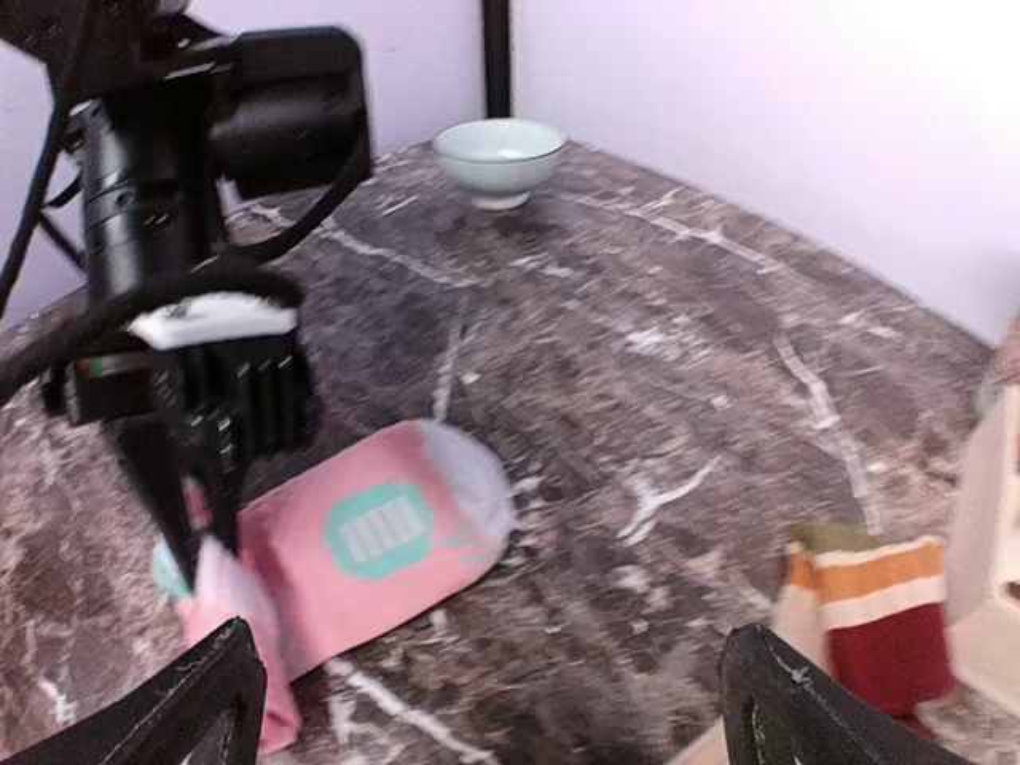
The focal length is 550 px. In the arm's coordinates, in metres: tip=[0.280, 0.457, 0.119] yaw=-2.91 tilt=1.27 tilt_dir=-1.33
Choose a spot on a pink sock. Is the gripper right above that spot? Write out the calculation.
Pink sock: pixel (367, 541)
Spot straight below the gripper: (502, 746)
Offset right in the picture ≈ -0.059 m
Offset up in the picture ≈ 0.086 m
Picture right, in the arm's axes = (cos(yaw), sin(yaw)) = (cos(-2.91), sin(-2.91)) = (-0.973, -0.230)
Picture up, in the arm's axes = (-sin(yaw), cos(yaw)) = (0.230, -0.973)
Move = offset right × picture right + offset up × picture up = -0.059 × (-0.973, -0.230) + 0.086 × (0.230, -0.973) = (0.077, -0.070) m
Target = tip + move = (0.280, 0.457) + (0.077, -0.070) = (0.357, 0.387) m
Distance to move = √(0.077² + (-0.070)²) = 0.104 m
Lined up (within 0.02 m)? 0.104 ≥ 0.02, so no
